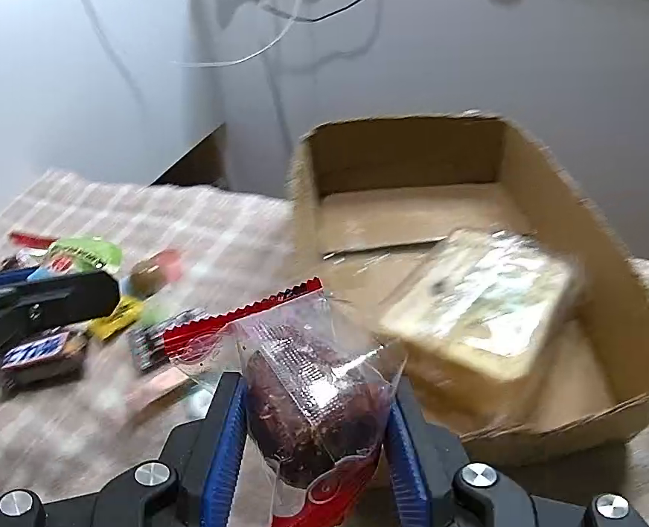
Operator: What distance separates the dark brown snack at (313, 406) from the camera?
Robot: 10.6 centimeters
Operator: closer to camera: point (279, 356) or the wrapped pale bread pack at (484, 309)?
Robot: Point (279, 356)
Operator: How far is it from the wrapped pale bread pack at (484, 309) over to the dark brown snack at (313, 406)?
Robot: 13.8 centimeters
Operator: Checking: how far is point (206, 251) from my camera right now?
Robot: 33.5 centimeters
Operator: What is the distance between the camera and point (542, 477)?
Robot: 18.5 centimeters
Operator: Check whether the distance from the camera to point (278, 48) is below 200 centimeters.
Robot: Yes
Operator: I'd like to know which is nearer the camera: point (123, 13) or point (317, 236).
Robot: Point (317, 236)
